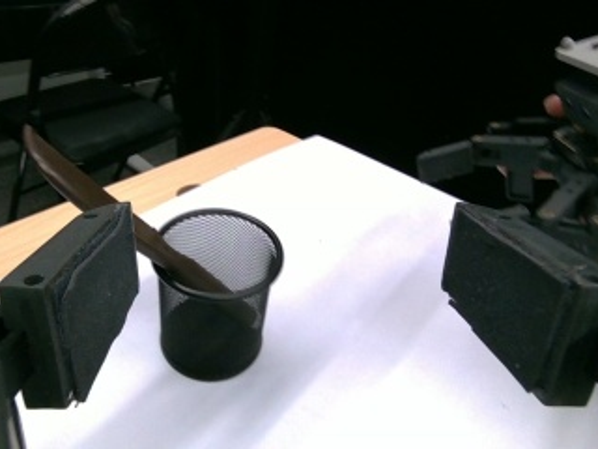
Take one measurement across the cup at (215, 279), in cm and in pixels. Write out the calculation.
Physical size ≈ 12.9 cm
Edge pixels: (199, 379), (227, 209)
Size in pixels = √((227 − 199)² + (379 − 209)²) = 172 px
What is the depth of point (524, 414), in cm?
31.7
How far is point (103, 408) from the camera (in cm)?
28.1
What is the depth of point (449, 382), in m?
0.33
